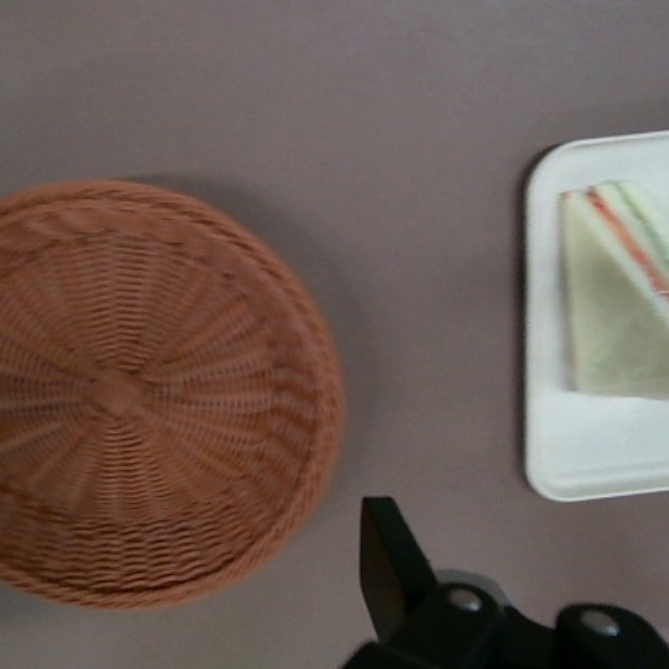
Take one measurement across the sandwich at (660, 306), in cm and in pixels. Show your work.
True size ≈ 12.8 cm
Edge pixels: (653, 205), (668, 397)
Size in pixels = √((668 - 653)² + (397 - 205)²) = 193 px
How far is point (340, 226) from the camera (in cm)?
44.8
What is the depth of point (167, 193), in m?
0.388
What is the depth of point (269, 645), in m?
0.543
